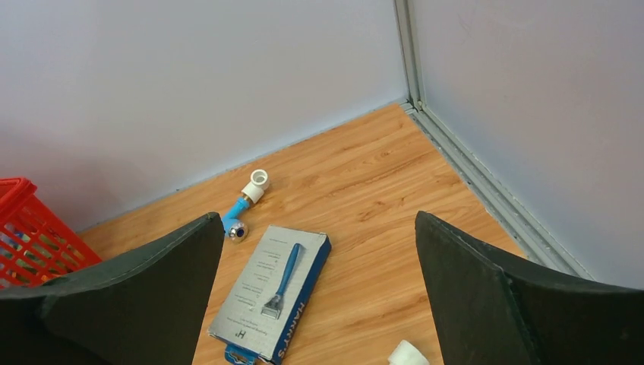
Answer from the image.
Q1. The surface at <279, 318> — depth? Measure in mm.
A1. 438

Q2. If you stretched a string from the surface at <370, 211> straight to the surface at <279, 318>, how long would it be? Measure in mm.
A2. 229

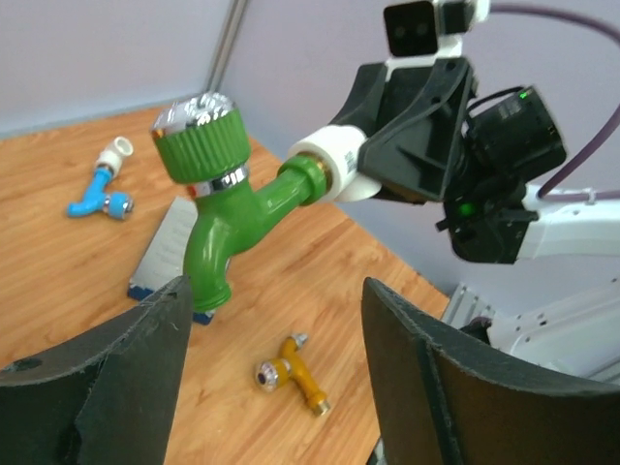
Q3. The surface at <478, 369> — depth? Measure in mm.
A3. 78

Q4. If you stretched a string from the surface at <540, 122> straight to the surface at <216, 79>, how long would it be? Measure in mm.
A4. 811

